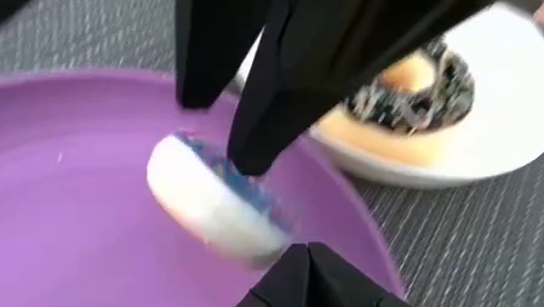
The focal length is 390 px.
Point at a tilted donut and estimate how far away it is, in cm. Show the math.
Location: (213, 197)
Opposite edges: (190, 233), (242, 175)
Span in the image = sqrt((242 - 190)^2 + (233 - 175)^2) = 78 px
Real span: about 2.0 cm
Depth = focal length * real span / span in the image = 390 * 2.0 / 78 = 10.0 cm
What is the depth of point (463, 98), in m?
0.178
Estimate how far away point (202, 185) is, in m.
0.096
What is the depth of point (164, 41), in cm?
20.6
